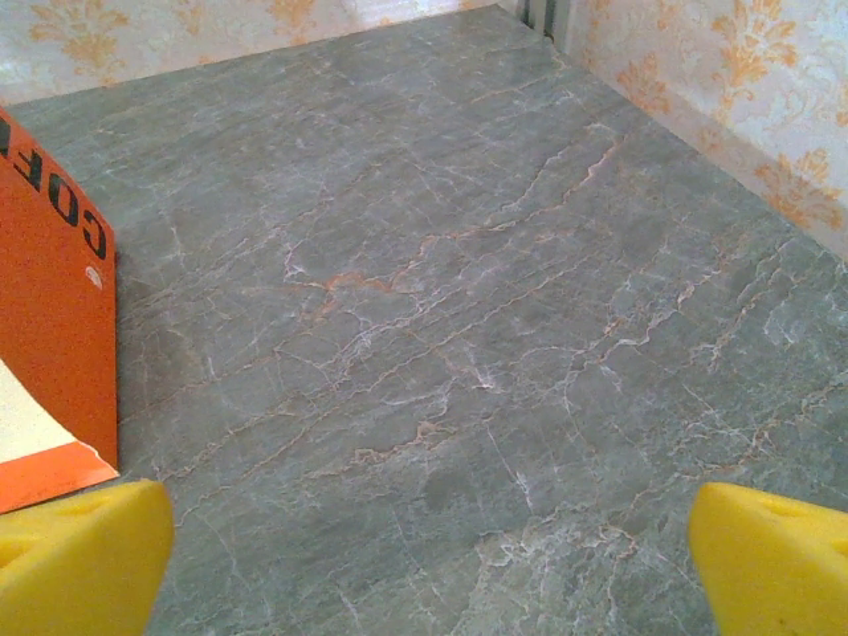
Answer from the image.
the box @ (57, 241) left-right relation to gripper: left
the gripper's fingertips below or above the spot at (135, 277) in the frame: below
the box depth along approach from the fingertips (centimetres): 11.4
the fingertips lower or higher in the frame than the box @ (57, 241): lower
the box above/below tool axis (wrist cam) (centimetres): up 1.3
